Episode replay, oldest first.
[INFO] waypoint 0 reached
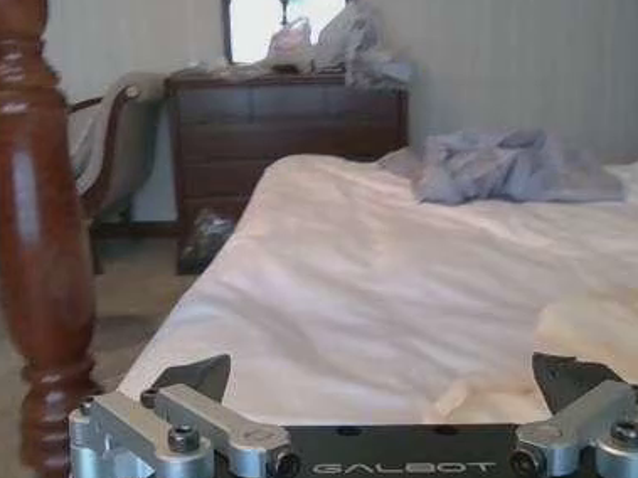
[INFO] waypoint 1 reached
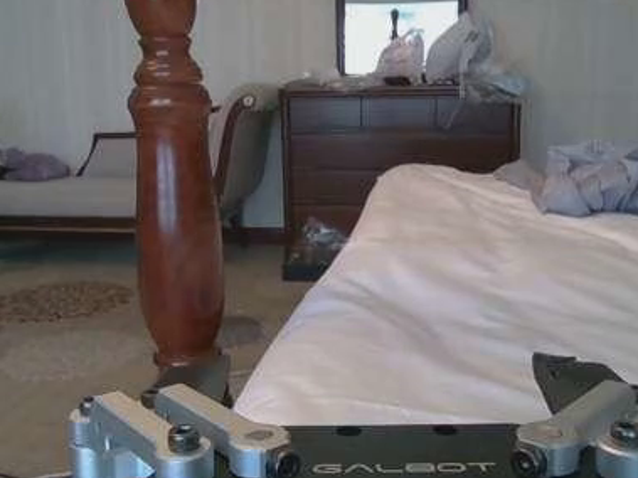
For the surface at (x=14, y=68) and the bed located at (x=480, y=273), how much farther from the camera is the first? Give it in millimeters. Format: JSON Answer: {"estimate_mm": 3202}
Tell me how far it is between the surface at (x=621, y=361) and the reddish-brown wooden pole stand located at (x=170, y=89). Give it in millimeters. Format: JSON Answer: {"estimate_mm": 505}
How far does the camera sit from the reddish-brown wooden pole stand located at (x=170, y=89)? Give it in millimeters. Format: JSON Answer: {"estimate_mm": 703}
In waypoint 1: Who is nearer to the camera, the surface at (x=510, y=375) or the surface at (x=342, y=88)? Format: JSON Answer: {"estimate": "surface at (x=510, y=375)"}
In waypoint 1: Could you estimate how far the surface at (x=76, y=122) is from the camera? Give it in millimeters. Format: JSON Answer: {"estimate_mm": 3945}
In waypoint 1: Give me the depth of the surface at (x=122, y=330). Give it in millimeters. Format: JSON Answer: {"estimate_mm": 2482}
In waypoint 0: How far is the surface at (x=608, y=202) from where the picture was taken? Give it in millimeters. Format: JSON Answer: {"estimate_mm": 1165}
